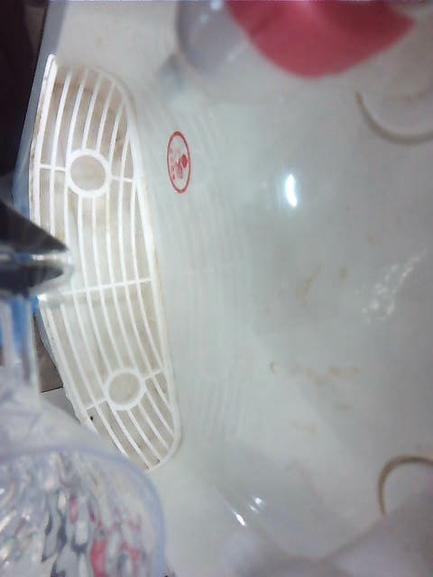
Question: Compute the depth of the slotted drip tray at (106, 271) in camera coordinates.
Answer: around 23 cm

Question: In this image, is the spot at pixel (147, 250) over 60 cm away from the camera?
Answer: nope

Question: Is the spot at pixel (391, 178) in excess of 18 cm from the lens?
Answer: nope

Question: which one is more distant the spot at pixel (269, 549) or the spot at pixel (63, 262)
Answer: the spot at pixel (63, 262)

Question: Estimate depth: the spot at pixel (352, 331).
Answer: around 11 cm

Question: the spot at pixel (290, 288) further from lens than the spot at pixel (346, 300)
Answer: yep

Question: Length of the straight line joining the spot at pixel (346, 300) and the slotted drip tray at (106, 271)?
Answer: around 15 cm

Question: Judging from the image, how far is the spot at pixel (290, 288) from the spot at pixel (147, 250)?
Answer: around 13 cm

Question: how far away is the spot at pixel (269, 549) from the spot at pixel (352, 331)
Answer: around 6 cm

